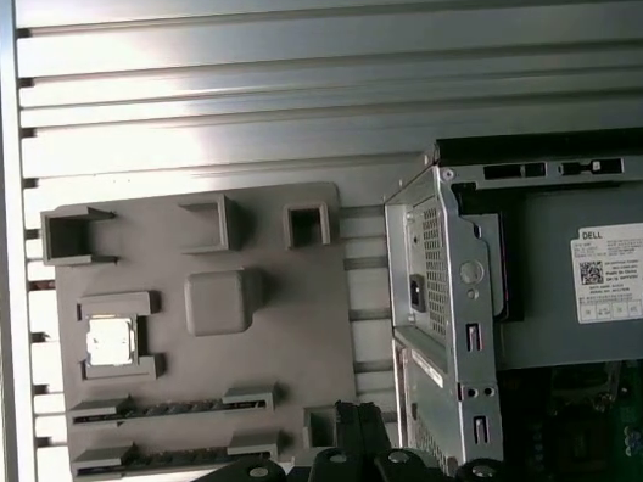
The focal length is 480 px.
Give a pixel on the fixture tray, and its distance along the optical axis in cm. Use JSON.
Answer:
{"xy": [302, 353], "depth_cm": 36.3}

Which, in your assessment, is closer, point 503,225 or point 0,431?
point 503,225

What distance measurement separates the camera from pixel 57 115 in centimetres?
37.6

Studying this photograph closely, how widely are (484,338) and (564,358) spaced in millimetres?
45

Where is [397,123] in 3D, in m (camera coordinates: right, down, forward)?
(0.060, -0.092, 0.376)

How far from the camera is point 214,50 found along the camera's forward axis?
37.7cm

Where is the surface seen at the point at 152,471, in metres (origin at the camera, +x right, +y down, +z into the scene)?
(-0.120, 0.165, 0.342)

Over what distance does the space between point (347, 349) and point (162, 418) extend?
0.463ft

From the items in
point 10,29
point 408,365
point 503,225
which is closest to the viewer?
point 503,225

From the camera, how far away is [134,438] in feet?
1.181

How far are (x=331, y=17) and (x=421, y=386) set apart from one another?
0.284 m

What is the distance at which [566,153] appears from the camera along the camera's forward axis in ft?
0.671

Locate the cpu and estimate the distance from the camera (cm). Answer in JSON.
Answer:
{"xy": [108, 342], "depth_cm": 35.0}

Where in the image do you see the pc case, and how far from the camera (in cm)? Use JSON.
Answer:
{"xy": [448, 256], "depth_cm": 19.9}

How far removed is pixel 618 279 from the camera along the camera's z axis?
0.213 metres

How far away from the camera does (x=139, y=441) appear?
360 mm

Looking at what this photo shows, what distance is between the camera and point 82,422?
339 mm

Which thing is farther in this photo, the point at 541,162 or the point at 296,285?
the point at 296,285

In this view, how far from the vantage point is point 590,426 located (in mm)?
348

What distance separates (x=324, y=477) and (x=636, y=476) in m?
0.362
